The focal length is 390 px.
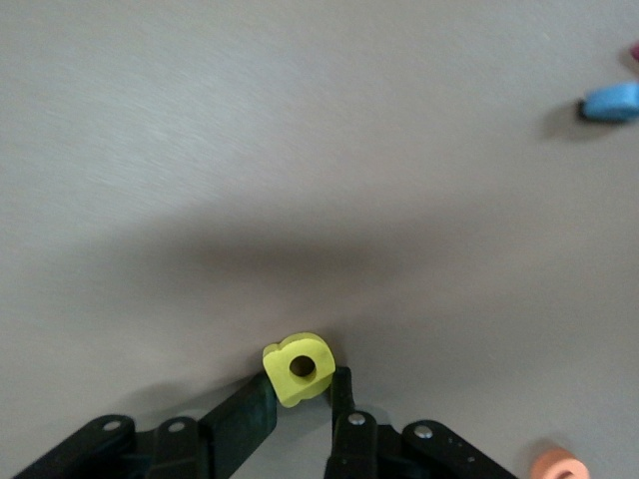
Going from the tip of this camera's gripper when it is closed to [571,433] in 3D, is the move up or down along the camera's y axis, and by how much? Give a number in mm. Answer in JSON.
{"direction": "down", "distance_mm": 30}

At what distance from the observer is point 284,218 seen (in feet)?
0.487

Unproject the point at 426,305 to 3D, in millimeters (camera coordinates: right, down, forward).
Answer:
(44, 26, 164)

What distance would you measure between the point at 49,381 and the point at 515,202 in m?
0.197

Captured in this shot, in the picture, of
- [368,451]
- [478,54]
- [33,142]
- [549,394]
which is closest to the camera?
[368,451]

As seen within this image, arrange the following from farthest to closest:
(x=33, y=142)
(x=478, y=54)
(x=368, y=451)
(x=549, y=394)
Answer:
(x=549, y=394) > (x=478, y=54) > (x=33, y=142) > (x=368, y=451)

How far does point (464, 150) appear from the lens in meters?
0.159

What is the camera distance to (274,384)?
0.146 m

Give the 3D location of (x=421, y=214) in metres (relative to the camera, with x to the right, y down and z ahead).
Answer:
(0.041, -0.012, 0.159)

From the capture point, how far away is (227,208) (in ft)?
0.472

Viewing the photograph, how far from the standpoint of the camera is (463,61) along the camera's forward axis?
155mm

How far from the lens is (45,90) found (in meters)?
0.128

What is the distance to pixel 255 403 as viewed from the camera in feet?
0.444

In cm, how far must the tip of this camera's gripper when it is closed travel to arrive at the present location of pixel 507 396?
9.7

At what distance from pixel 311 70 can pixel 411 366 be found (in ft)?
0.417

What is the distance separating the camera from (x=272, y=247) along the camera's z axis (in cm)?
14.9

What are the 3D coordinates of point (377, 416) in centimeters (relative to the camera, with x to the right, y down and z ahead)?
(2.4, 7.4, 16.6)

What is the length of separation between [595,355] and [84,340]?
8.79 inches

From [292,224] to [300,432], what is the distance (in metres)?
0.087

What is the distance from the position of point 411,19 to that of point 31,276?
0.169 meters

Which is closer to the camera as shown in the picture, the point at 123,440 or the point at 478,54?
the point at 123,440

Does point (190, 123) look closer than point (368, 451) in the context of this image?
No

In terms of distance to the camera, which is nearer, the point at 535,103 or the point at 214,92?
the point at 214,92

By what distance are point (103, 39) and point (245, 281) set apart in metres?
0.097

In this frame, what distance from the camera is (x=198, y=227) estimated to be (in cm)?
14.3

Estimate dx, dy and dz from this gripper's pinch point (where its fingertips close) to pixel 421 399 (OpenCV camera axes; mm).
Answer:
(54, 6, 5)

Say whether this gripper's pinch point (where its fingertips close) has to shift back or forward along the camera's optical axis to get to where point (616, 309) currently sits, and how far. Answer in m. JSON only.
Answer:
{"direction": "forward", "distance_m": 0.019}
